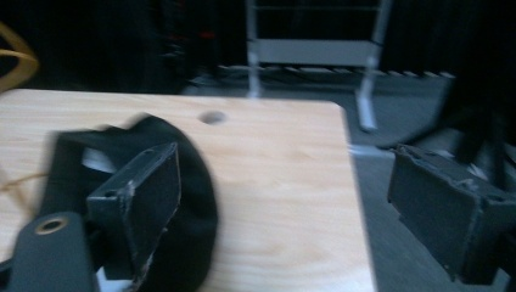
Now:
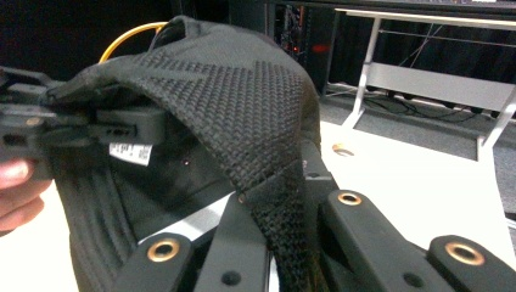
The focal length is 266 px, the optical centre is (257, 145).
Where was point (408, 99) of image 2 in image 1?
[297, 68]
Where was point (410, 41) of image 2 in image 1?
[288, 14]
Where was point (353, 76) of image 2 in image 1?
[243, 55]
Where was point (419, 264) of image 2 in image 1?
on the gripper
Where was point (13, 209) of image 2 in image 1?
out of view
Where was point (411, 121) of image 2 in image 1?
[304, 88]
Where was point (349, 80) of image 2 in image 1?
[243, 61]
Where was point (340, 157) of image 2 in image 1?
[207, 125]
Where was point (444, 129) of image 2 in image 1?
[331, 89]
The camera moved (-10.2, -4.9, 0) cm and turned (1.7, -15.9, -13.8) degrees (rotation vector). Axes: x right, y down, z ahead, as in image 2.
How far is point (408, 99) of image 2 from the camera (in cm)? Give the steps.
Same point in image 1: (297, 68)
Lens distortion: small
Without the rotation = (297, 68) rotated by (-1.7, 15.9, 13.8) degrees = (395, 92)
Shift in x = 395 - 408 = -13 px
Pixels from centre = 395 - 257 = 138 px
Depth = (focal length * move right - pixels from centre * move ahead) / shift = (266 * (-10.2) - 138 * 0) / (-13) = (-2713.2 - 0) / (-13) = -2713.2 / (-13) = 208.7 cm
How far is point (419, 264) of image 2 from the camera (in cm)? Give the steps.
Same point in image 1: it moves with the camera, so can't triangulate
Depth by eye ≈ 5.0 cm
